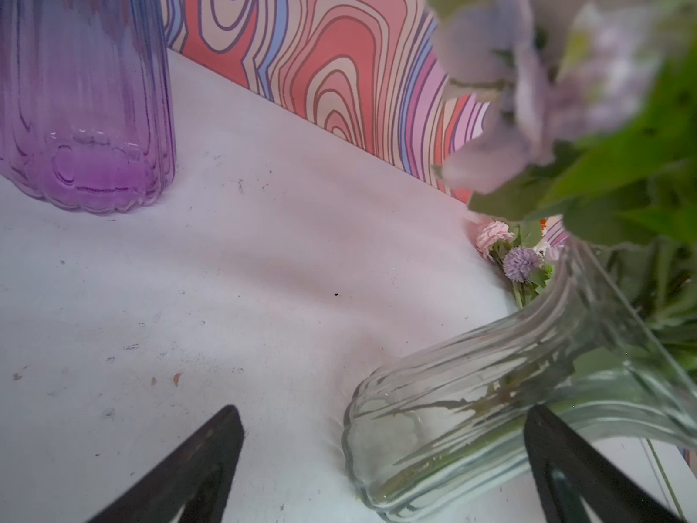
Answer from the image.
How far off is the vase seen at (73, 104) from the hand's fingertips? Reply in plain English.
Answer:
The distance separating the vase seen at (73, 104) from the fingertips is 23.8 centimeters.
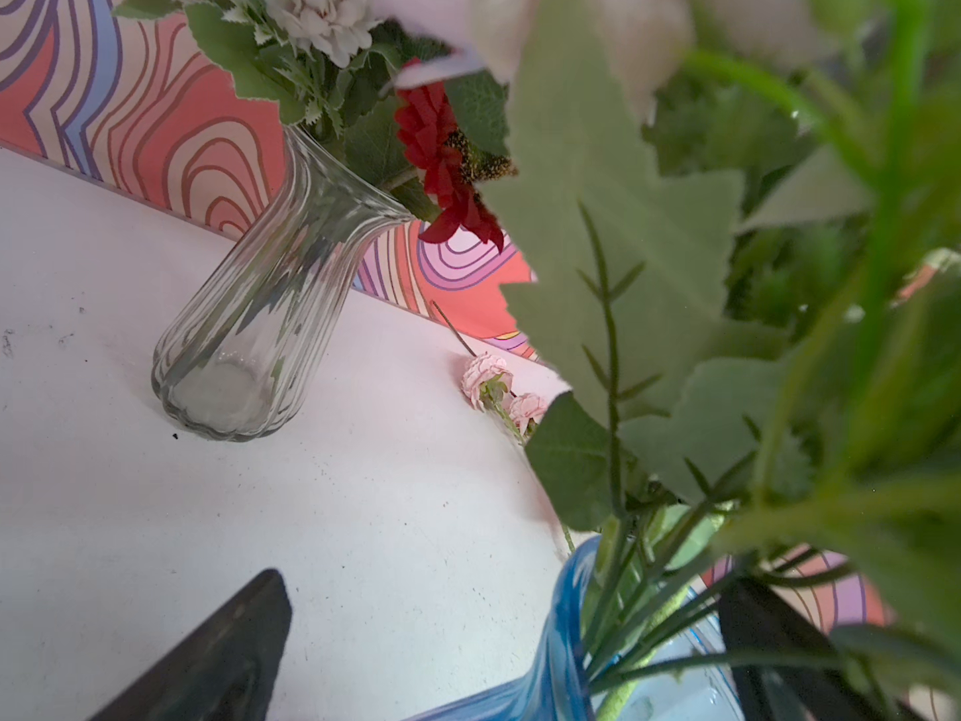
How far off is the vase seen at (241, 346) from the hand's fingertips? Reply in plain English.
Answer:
The distance separating the vase seen at (241, 346) from the fingertips is 26.8 centimeters.
